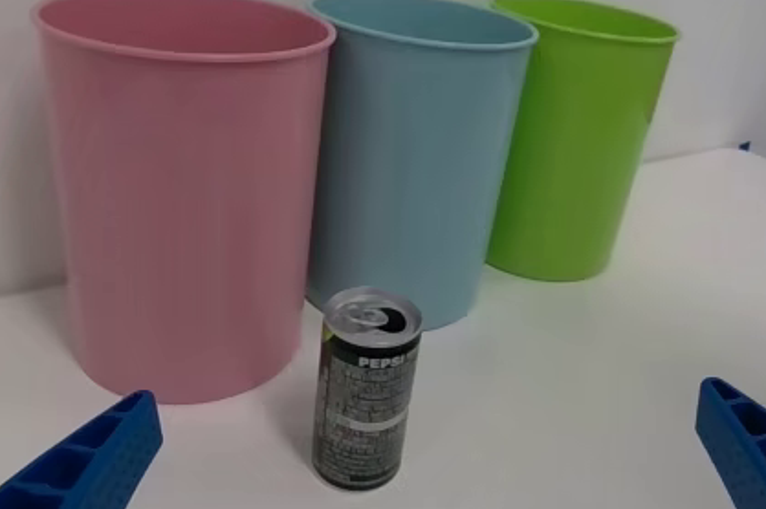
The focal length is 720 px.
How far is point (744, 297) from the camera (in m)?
0.662
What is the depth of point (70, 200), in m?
0.398
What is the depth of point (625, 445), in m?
0.458
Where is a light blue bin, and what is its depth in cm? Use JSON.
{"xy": [411, 151], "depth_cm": 47.7}
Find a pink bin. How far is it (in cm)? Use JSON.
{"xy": [178, 187], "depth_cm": 38.2}
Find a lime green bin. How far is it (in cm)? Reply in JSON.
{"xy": [574, 132], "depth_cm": 58.3}
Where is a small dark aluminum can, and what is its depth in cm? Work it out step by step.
Pixel: (367, 390)
Endpoints: (356, 489), (375, 292)
Span in pixels = √((375 − 356)² + (489 − 292)²) = 198 px
Physical span ≈ 10.9 cm
Distance from the camera = focal length × physical span ÷ span in pixels = 720 × 10.9 ÷ 198 = 39.6 cm
